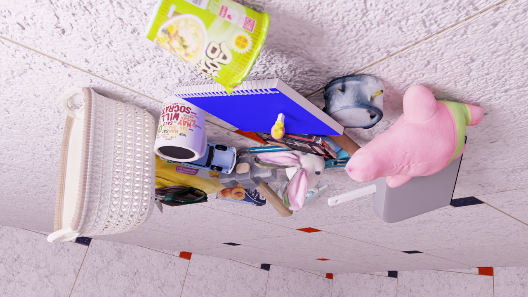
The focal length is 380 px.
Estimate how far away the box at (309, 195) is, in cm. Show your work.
Endpoints: (277, 191), (320, 194)
Real size ≈ 12.0 cm
Size in the image = √((320 - 277)² + (194 - 191)²) = 43 px
Depth = focal length × real size / size in the image = 380 × 12.0 / 43 = 106.0 cm
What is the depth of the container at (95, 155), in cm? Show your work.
Endpoints: (87, 87), (71, 240)
Real size ≈ 26.1 cm
Size in the image = √((87 - 71)² + (240 - 87)²) = 154 px
Depth = focal length × real size / size in the image = 380 × 26.1 / 154 = 64.4 cm
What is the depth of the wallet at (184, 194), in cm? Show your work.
Endpoints: (155, 198), (206, 194)
Real size ≈ 12.4 cm
Size in the image = √((206 - 155)² + (198 - 194)²) = 51 px
Depth = focal length × real size / size in the image = 380 × 12.4 / 51 = 92.4 cm
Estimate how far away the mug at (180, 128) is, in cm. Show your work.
Endpoints: (180, 98), (180, 162)
Real size ≈ 11.0 cm
Size in the image = 162 - 98 = 64 px
Depth = focal length × real size / size in the image = 380 × 11.0 / 64 = 65.3 cm
